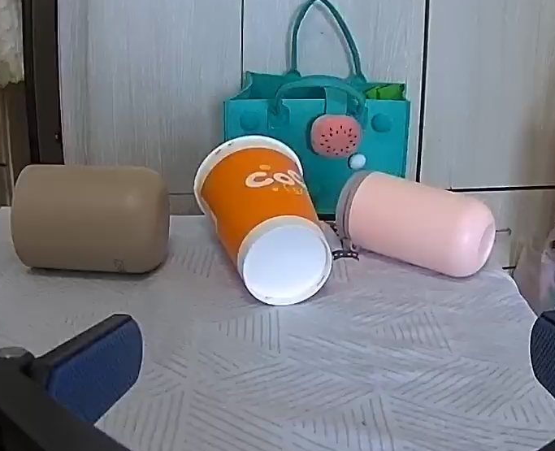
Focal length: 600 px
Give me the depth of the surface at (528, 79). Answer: approx. 114.7 cm
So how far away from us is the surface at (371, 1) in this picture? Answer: approx. 107.0 cm
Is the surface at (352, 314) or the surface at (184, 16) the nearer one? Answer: the surface at (352, 314)
